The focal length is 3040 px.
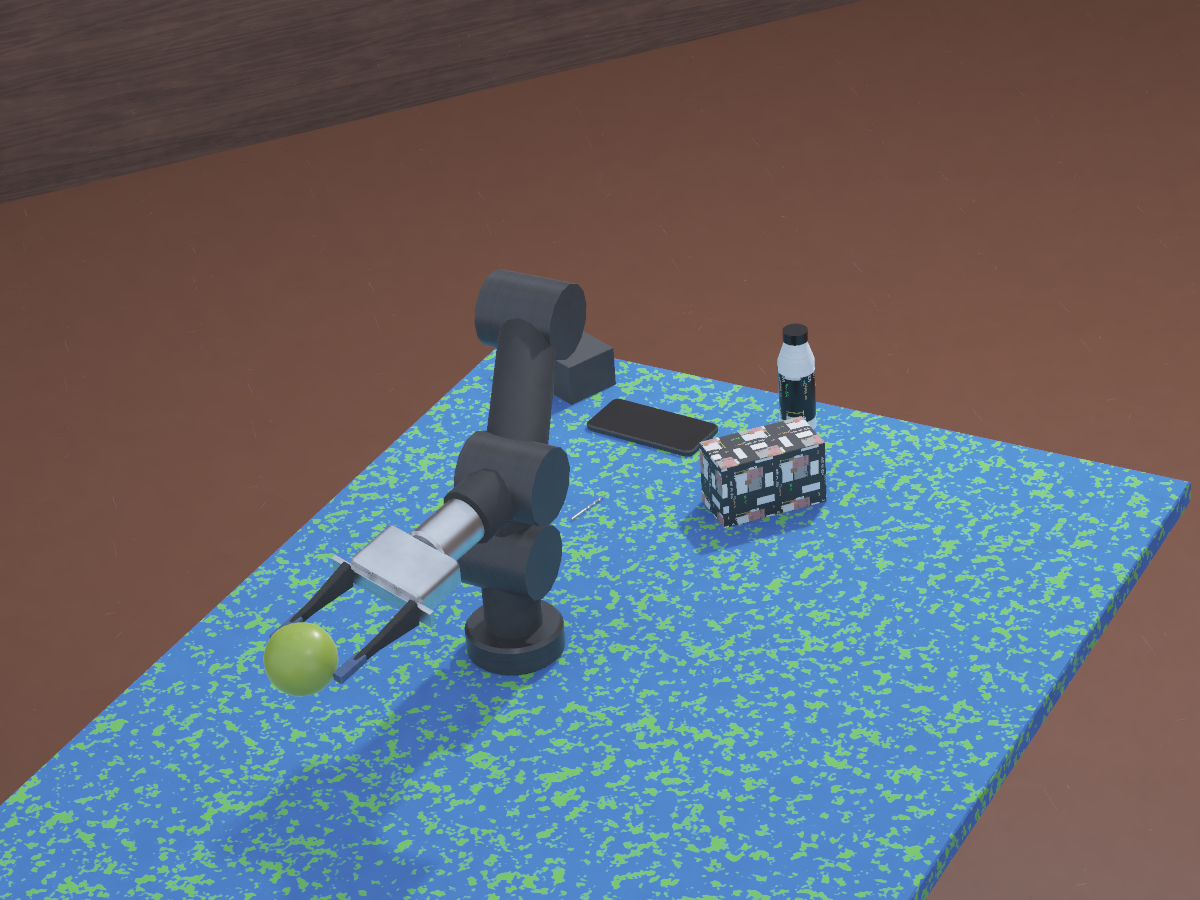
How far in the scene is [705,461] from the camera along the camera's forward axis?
11.368 ft

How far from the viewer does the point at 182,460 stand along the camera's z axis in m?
4.946

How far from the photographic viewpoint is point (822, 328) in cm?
518.6

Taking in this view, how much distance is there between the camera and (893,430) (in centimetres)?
361.9

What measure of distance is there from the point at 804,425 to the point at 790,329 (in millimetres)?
145

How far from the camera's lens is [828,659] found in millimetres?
3231

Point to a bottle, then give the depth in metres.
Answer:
[796, 376], 3.583 metres

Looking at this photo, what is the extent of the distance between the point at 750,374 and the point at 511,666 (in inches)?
74.94

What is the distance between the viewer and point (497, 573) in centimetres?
318.4

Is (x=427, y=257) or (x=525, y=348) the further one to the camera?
(x=427, y=257)

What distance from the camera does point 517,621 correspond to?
322.9 centimetres

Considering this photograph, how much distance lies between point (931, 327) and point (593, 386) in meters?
1.554

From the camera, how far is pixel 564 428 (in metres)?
3.670

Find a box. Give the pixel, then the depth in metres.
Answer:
[763,471], 3.441 metres

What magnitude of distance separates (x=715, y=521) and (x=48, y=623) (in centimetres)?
146.7

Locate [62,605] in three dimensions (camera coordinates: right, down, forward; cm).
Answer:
(-81.4, 23.5, 460.7)

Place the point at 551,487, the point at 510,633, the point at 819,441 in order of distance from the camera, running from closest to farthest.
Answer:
the point at 551,487, the point at 510,633, the point at 819,441

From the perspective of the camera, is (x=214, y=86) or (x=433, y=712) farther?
(x=214, y=86)

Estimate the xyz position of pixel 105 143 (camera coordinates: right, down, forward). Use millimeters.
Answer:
(-946, -586, 5819)
